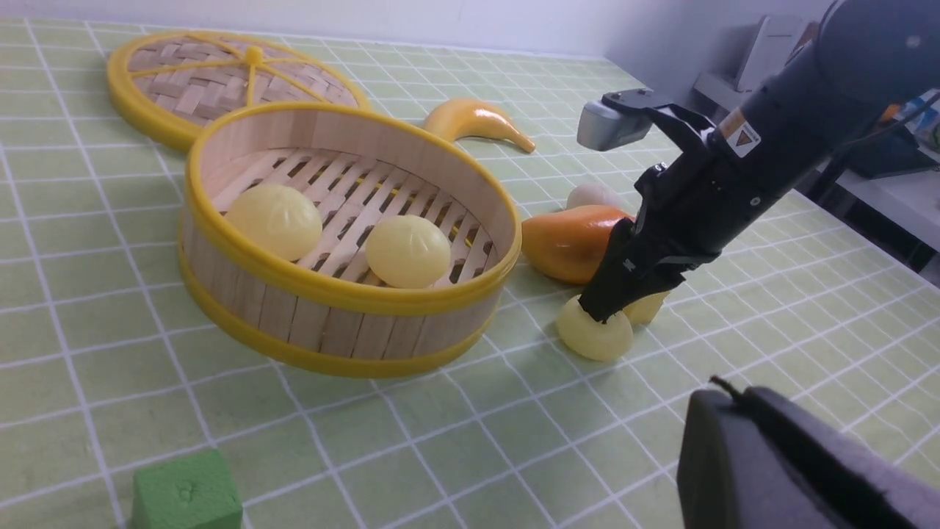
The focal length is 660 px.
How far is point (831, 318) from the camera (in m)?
0.685
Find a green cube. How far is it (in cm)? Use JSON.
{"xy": [184, 489], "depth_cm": 27.5}
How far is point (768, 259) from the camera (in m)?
0.746
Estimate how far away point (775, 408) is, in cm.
10.7
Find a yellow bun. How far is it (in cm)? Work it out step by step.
Pixel: (598, 340)
Endpoints: (558, 317), (631, 345)
Apparent size = √((631 − 558)² + (345 − 317)²) = 78 px
Real size ≈ 5.6 cm
Distance from the camera = focal length × real size ÷ apparent size = 660 × 5.6 ÷ 78 = 47.4 cm
